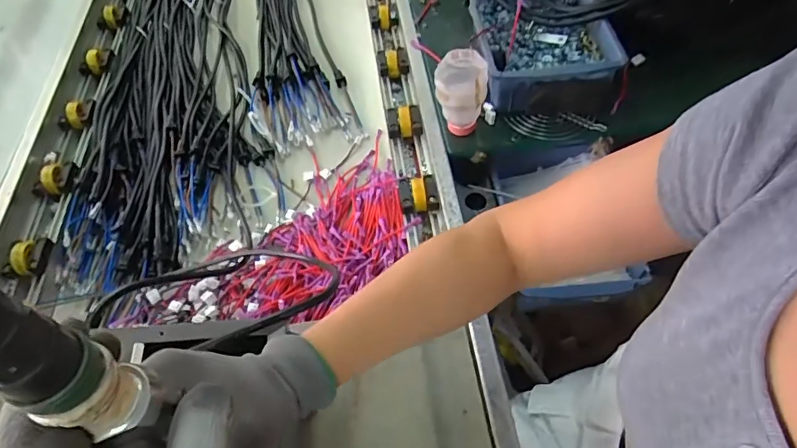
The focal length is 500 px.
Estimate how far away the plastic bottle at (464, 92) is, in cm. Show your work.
Opposite edges: (461, 48), (461, 136)
Actual span ≈ 11.9 cm
Span in pixels = 136 − 48 = 88 px
Distance from the camera = focal length × actual span / span in pixels = 500 × 11.9 / 88 = 67.6 cm
